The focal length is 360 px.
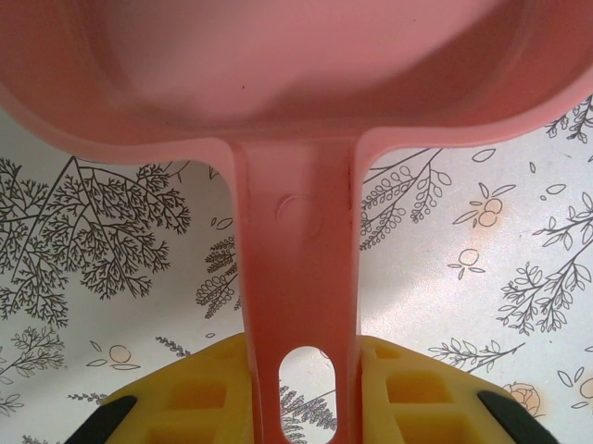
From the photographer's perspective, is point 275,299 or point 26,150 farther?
point 26,150

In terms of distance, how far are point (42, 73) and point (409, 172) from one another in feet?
0.316

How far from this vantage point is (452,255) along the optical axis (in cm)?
11.0

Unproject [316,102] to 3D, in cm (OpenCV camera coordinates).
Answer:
(0.5, -3.4, 10.0)

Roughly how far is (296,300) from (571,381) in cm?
10.6

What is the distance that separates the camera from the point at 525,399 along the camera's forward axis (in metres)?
0.121

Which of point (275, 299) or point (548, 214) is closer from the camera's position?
point (275, 299)

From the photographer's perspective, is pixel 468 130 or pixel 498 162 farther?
pixel 498 162

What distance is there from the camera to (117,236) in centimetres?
11.3

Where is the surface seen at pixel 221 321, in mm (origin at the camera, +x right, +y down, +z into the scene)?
(-26, 33, 119)

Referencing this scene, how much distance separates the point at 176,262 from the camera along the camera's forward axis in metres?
0.115

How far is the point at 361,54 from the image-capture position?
0.316 ft

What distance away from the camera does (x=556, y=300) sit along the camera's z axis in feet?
0.366

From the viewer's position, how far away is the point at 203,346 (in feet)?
0.400

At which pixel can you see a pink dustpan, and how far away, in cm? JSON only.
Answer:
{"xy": [296, 74], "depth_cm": 9.9}

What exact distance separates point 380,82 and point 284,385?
0.102 m

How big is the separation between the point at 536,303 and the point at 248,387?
0.312ft

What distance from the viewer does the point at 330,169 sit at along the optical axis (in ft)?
0.228
